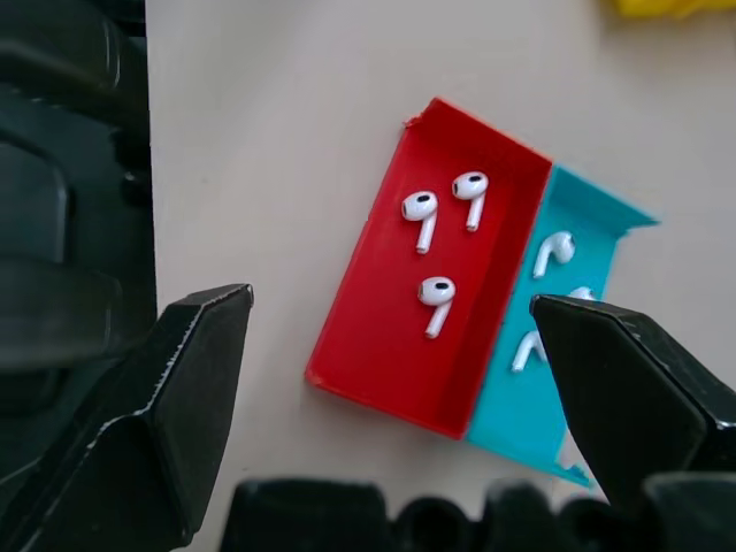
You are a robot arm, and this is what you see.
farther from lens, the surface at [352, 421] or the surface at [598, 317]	the surface at [352, 421]
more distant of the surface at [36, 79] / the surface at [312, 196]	the surface at [36, 79]
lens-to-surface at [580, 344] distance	3.3 in
